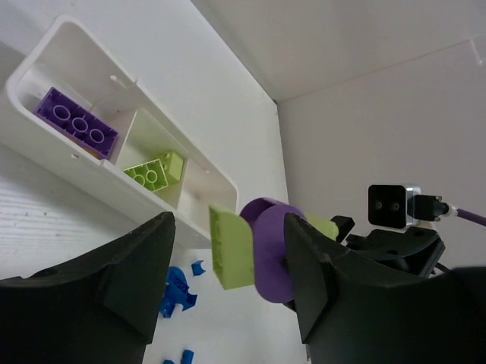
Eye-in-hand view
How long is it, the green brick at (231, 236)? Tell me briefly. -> About 45 millimeters.
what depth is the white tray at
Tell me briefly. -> Depth: 248 millimeters.
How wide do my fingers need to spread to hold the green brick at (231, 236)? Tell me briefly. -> It measures about 24 millimeters.
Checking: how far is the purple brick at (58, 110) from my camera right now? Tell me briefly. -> The camera is 243 millimeters from the purple brick at (58, 110).
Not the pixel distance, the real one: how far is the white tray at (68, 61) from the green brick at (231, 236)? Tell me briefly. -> Around 211 millimeters, point to point.
